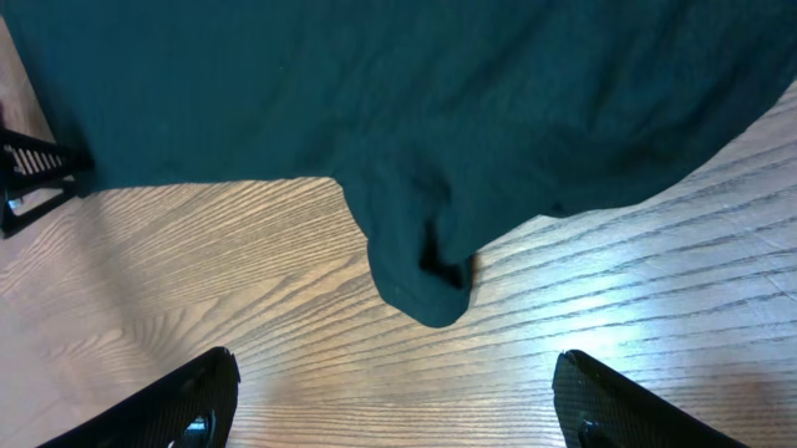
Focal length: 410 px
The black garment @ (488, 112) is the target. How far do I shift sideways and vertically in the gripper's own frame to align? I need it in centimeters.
4.4cm right; 3.9cm up.
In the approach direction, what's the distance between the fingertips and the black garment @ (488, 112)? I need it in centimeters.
12.6cm.
